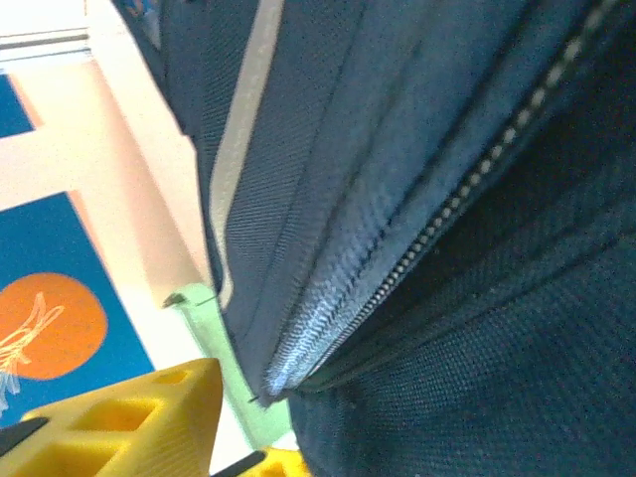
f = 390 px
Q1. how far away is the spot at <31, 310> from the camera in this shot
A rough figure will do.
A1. 588 mm.

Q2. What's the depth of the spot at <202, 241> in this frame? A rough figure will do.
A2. 596 mm.

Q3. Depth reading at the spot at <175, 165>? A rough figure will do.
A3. 549 mm.

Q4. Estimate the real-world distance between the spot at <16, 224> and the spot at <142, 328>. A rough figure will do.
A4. 251 mm.

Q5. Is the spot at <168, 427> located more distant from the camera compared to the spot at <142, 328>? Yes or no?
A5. No.

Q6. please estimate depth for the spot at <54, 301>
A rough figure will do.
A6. 604 mm.

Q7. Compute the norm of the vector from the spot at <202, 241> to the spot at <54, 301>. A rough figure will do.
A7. 253 mm.

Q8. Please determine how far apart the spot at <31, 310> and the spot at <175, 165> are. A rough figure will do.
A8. 320 mm.

